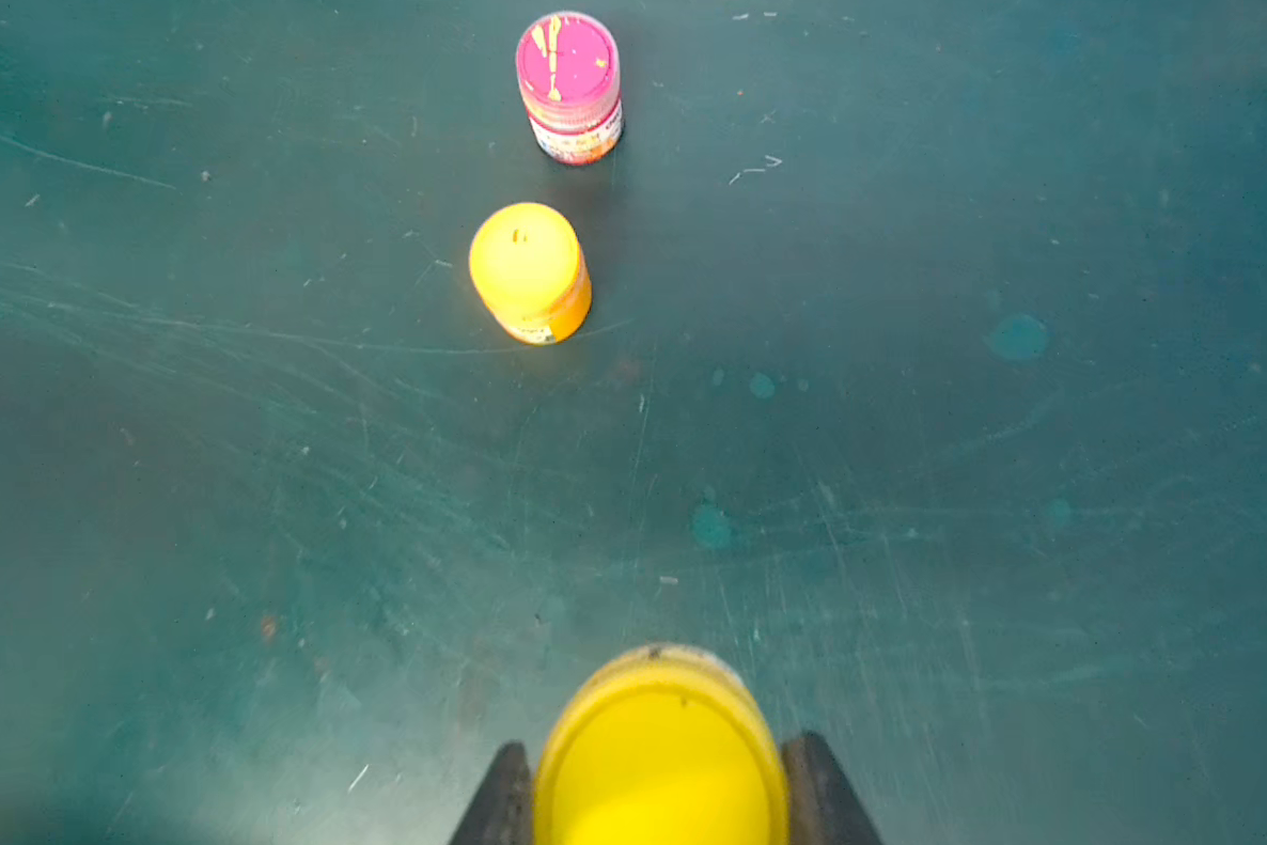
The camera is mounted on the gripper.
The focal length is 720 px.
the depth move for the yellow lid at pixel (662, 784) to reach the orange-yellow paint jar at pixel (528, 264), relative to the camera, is farther
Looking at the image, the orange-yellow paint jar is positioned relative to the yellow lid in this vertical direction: up.
